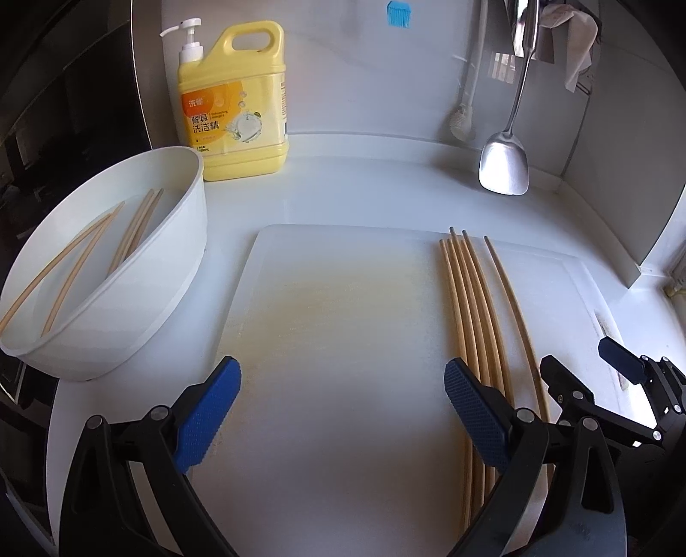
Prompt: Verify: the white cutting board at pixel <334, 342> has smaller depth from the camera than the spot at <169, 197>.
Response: Yep

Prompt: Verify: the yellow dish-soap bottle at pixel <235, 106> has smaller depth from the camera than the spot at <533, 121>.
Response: Yep

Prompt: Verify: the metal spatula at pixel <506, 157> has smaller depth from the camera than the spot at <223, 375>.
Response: Nope

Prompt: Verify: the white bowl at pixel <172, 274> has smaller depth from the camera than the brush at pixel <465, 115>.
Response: Yep

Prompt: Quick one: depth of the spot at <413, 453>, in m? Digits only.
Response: 0.118

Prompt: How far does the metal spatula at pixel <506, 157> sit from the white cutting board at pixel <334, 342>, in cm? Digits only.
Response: 35.4

